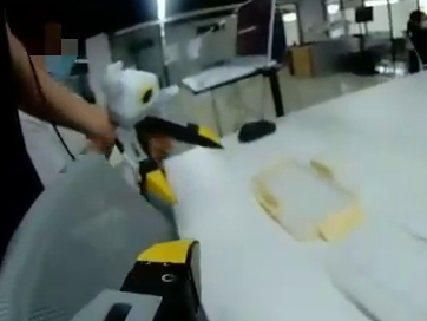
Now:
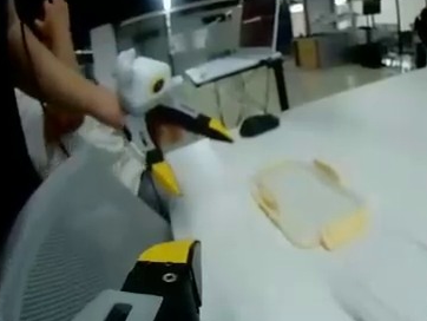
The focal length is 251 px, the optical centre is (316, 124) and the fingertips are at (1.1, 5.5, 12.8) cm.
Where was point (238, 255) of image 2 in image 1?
[241, 249]
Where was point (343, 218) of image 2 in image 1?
[340, 212]
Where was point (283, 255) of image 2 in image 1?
[283, 248]
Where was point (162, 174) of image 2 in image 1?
[156, 182]
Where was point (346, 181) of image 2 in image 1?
[341, 179]
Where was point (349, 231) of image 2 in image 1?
[346, 224]
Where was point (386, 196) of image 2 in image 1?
[380, 191]
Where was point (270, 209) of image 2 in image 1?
[270, 206]
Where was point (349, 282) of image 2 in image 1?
[347, 270]
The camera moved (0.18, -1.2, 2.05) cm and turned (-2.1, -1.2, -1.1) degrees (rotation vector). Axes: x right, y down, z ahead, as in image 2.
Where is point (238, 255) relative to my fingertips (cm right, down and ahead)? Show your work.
Match in image 1: (241, 249)
Lens distortion: too large to triangulate
Depth by eye ~ 24.9 cm
Right of the camera ~ -8.9 cm
Down from the camera ~ 15.0 cm
From the fingertips = (right, down, depth) - fingertips = (-8.9, 15.0, 24.9) - (1.1, 5.5, 12.8) = (-10.0, 9.5, 12.1) cm
Would the fingertips close on that exact spot? no
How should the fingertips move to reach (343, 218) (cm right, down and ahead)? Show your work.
Match in image 1: (340, 212)
Lens distortion: small
Corrected for the turn = (340, 212) rotated by (2.1, 1.2, 1.1) degrees = (343, 202)
Parallax in y = 202 - 218 = -16 px
Pixels from centre = 202 - 124 = 78 px
Depth = (focal length * move down - pixels from centre * move ahead) / parallax = (251 * (-1.2) - 78 * 2.05) / (-16) = (-301.2 - 159.9) / (-16) = -461.1 / (-16) = 28.8 cm
Right of the camera ~ 3.3 cm
Down from the camera ~ 11.5 cm
From the fingertips = (right, down, depth) - fingertips = (3.3, 11.5, 28.8) - (1.1, 5.5, 12.8) = (2.2, 6.0, 16.0) cm
Would the fingertips close on that exact spot? no
